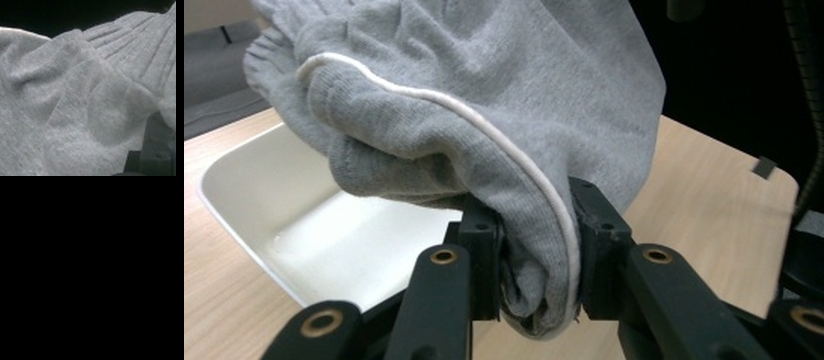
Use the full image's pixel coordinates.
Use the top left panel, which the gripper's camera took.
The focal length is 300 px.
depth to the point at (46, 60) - 18 cm
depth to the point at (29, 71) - 18 cm
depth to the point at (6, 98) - 18 cm
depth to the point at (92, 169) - 15 cm
